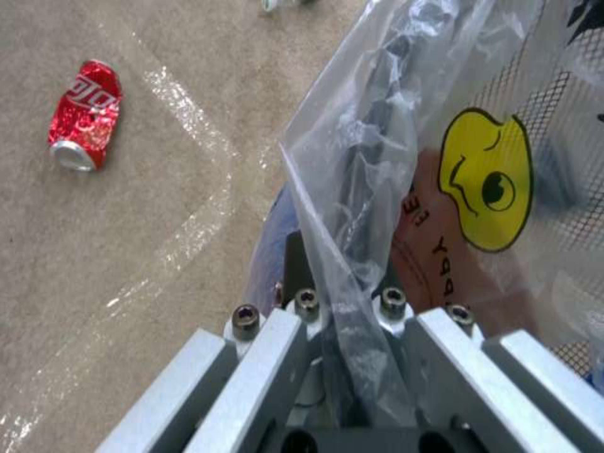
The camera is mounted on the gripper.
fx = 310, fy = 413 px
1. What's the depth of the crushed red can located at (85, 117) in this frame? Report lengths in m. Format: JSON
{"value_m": 0.458}
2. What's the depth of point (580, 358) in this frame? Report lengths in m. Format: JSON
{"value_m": 0.180}
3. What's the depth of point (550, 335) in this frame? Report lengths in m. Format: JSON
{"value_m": 0.189}
